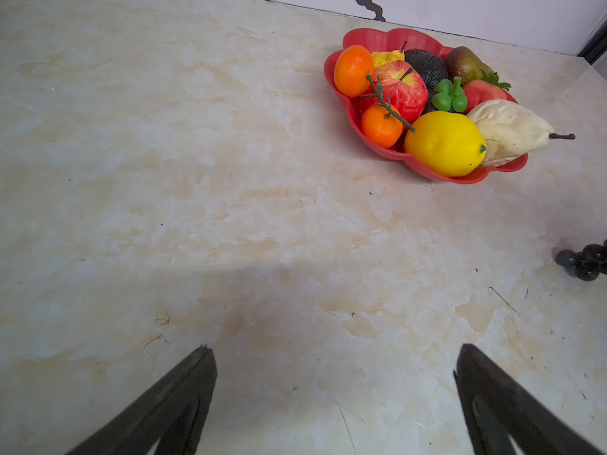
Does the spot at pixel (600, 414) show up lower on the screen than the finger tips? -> Yes
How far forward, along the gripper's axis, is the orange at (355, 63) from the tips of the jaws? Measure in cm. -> 21.9 centimetres
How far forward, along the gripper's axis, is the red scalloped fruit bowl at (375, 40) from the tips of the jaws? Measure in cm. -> 34.5 centimetres
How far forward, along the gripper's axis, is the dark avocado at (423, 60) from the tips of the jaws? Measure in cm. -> 31.4 centimetres
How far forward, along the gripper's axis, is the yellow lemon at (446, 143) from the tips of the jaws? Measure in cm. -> 17.8 centimetres
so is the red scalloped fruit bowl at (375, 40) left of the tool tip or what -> No
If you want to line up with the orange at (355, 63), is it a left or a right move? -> Right
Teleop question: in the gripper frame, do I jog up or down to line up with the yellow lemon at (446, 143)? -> Up
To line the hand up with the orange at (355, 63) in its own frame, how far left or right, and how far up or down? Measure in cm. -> 2.3 centimetres to the right and 10.1 centimetres up
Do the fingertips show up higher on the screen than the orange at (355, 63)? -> No
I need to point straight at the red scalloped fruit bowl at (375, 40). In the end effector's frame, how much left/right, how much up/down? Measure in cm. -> 5.9 centimetres to the right and 13.3 centimetres up
